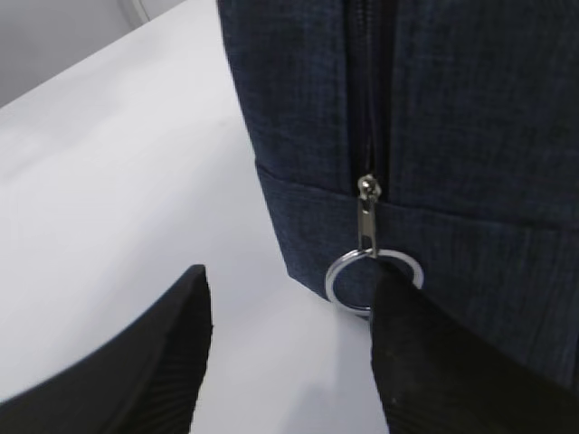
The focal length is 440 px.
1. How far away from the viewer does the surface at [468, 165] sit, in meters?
0.108 meters
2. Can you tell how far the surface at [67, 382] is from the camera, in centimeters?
6.9 centimeters
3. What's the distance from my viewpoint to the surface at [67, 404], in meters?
0.062 meters
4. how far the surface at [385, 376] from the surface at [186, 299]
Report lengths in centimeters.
5.1 centimeters
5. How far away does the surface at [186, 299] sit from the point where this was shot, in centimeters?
9.8 centimeters
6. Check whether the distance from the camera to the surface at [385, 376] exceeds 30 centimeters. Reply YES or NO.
NO
